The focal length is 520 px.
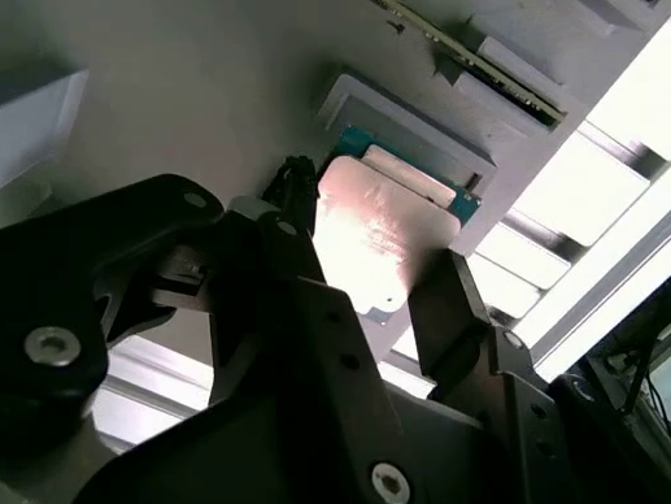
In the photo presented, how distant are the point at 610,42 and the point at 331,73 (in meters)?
0.083

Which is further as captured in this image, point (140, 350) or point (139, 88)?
point (140, 350)

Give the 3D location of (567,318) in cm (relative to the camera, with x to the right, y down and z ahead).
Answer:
(9.7, 2.8, 21.3)

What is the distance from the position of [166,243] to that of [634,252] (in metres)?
0.176

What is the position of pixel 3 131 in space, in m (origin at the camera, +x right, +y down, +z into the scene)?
(-0.085, -0.031, 0.131)

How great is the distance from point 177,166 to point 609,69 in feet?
0.461

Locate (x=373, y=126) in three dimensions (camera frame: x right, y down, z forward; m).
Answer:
(0.011, -0.037, 0.155)

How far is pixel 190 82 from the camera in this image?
0.161 m

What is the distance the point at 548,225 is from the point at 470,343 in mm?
83

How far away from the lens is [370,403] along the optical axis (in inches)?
2.95

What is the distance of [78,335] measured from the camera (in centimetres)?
6.9

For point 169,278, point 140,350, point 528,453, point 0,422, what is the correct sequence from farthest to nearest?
point 140,350, point 169,278, point 528,453, point 0,422

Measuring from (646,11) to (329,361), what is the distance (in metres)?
0.118

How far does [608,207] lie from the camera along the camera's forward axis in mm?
187

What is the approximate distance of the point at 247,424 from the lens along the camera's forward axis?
0.072 metres

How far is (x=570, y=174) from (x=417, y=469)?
0.145m

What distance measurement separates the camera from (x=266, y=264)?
100 millimetres

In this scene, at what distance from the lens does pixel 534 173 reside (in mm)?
173

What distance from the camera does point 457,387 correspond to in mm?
120

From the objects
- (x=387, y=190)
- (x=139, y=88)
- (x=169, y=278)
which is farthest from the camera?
(x=139, y=88)

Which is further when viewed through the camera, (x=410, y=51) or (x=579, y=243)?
(x=579, y=243)

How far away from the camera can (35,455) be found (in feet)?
0.202

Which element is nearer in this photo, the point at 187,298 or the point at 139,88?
the point at 187,298
